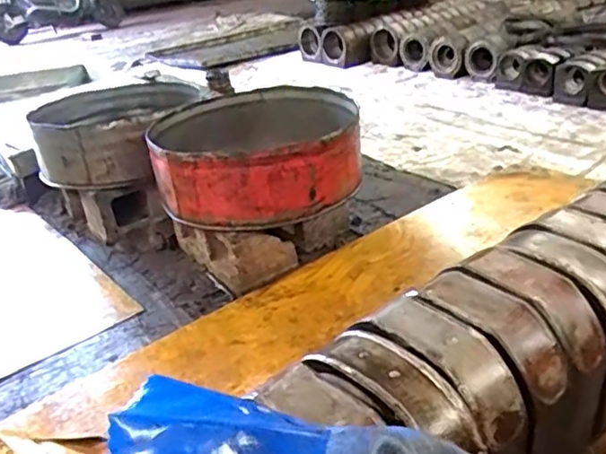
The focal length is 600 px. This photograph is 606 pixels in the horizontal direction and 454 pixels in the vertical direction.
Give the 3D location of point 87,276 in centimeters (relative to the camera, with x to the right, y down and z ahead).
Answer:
(-57.7, 13.3, 158.2)

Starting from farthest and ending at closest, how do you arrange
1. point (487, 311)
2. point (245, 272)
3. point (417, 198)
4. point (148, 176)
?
point (417, 198) → point (148, 176) → point (245, 272) → point (487, 311)

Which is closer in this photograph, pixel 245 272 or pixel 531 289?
pixel 531 289

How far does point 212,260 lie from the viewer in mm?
1555

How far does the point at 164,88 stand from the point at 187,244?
599 mm

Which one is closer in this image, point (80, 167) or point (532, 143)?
point (80, 167)

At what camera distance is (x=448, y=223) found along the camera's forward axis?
1698mm

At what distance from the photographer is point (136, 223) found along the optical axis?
1771 millimetres

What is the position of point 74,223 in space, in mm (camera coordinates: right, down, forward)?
(-712, -10, 1837)

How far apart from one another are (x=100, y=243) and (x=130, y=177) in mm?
234

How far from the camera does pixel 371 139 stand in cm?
237.5

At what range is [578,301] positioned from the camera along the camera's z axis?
0.93 meters

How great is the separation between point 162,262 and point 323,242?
46.2 centimetres

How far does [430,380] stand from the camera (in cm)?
78.2

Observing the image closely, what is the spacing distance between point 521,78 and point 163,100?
1.61 meters

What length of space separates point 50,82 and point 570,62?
2176mm

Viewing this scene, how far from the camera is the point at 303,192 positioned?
1.41 metres

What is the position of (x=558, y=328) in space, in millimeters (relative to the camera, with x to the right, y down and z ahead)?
(375, 150, 895)

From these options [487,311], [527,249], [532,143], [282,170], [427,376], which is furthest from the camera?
[532,143]

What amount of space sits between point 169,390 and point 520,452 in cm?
64.3

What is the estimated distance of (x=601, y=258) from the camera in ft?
3.27

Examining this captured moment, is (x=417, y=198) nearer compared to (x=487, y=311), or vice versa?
(x=487, y=311)

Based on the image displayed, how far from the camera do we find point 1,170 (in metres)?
2.12
